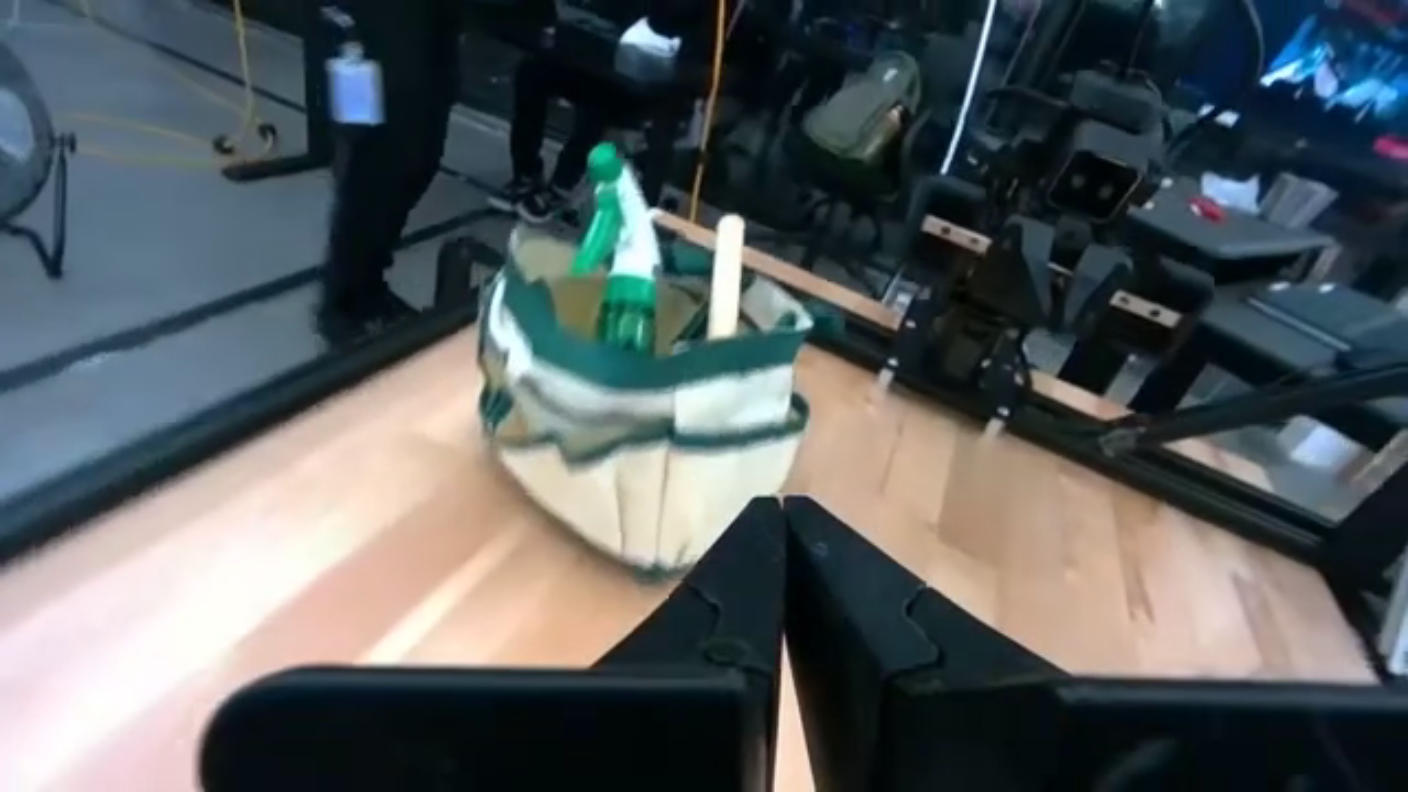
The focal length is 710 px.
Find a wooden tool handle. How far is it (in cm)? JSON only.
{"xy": [727, 287], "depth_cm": 40.6}
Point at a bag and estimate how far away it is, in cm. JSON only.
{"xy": [852, 124], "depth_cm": 257.8}
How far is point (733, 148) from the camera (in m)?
3.18
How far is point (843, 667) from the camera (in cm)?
6.9
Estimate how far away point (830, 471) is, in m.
0.51
